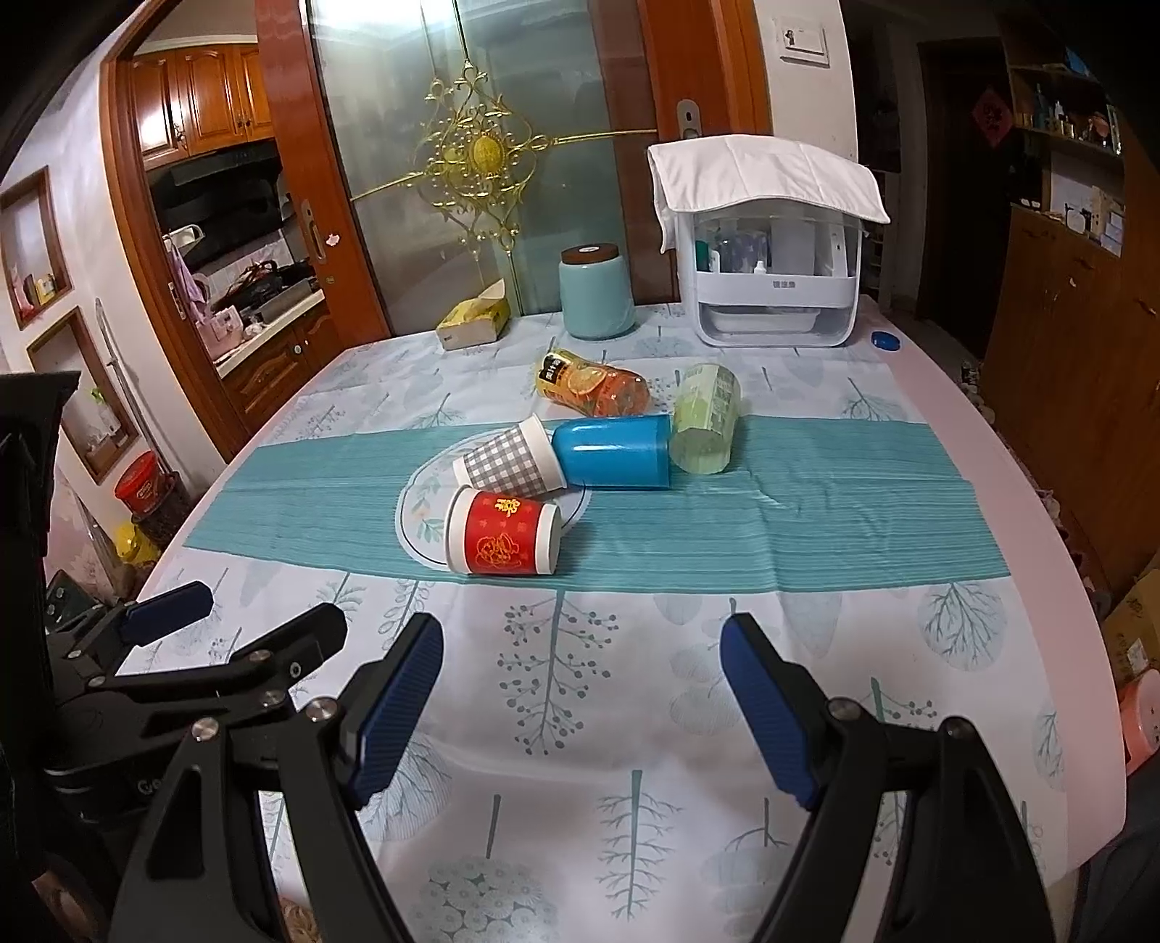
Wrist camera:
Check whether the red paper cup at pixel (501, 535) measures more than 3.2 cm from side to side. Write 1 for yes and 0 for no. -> 1
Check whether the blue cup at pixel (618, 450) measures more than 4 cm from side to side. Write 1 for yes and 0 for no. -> 1
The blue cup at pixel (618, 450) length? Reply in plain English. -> Roughly 9.5 cm.
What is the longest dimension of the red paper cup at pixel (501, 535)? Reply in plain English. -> I'd put the red paper cup at pixel (501, 535) at 8.4 cm.
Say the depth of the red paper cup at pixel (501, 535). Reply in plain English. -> 31.2 cm from the camera.
